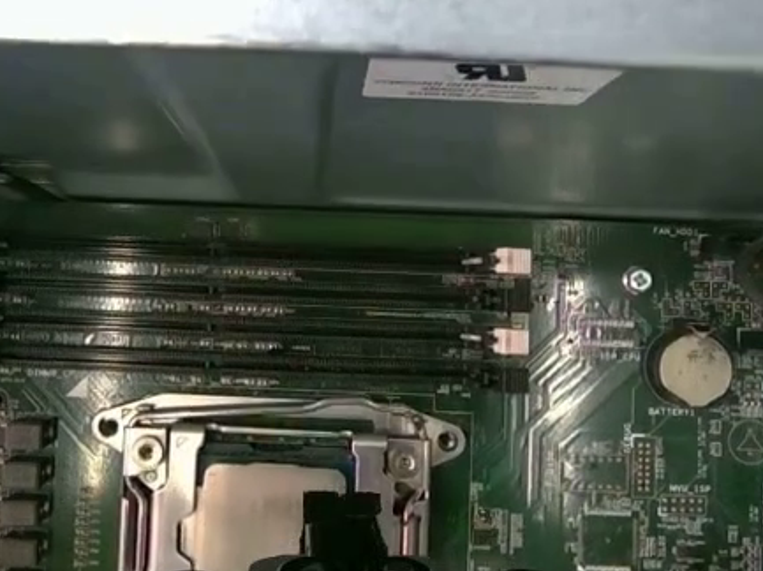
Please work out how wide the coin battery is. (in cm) 2.4
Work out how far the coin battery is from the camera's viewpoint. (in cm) 18.8
